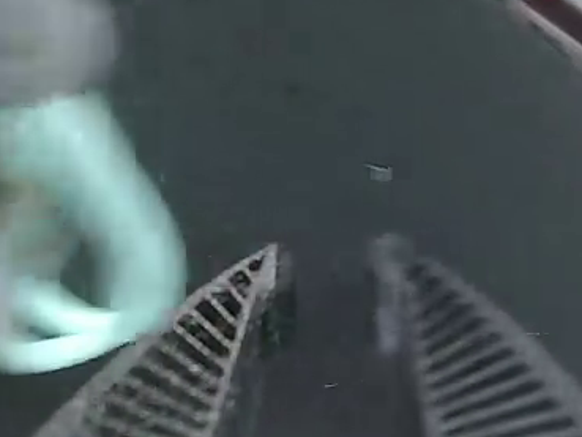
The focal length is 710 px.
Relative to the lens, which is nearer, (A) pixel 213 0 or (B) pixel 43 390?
(B) pixel 43 390

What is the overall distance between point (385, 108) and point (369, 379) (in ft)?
0.43

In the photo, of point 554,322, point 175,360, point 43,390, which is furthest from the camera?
point 554,322

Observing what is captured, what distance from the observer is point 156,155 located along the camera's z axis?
0.906 ft

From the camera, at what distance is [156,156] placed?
27.6cm

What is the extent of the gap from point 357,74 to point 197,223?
0.12m

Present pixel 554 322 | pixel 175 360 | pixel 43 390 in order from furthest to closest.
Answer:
pixel 554 322, pixel 43 390, pixel 175 360

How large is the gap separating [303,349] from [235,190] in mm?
67

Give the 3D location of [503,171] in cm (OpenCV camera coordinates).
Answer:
(10.6, -2.3, 34.3)

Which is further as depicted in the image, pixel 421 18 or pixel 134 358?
pixel 421 18

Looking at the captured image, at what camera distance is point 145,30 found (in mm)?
299

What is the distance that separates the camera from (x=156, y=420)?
97 millimetres

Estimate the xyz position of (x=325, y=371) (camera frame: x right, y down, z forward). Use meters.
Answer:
(0.013, 0.056, 0.263)

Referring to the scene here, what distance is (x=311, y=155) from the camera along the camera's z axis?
0.997 feet

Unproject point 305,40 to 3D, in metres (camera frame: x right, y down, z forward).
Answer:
(0.006, -0.084, 0.331)

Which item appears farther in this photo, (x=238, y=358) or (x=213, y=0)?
(x=213, y=0)

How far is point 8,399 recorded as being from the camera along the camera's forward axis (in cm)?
22.2

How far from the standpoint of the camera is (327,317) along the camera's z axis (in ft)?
0.90

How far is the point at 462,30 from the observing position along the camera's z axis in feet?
1.25

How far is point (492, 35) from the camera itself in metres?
0.39

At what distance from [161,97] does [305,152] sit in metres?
0.06

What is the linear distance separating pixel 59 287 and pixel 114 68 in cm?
9.3
